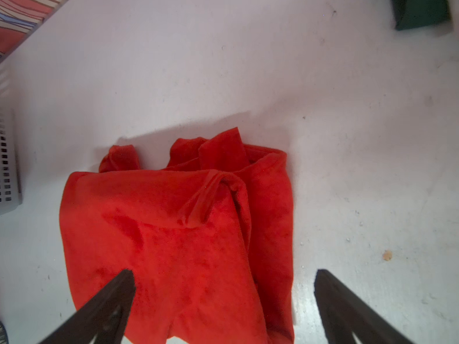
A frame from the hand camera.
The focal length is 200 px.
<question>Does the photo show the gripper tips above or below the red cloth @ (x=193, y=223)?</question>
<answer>below</answer>
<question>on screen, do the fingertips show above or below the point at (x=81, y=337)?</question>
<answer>above</answer>
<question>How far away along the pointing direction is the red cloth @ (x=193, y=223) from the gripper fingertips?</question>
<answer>4.9 cm</answer>
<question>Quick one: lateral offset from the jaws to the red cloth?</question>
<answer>left by 2.1 cm</answer>
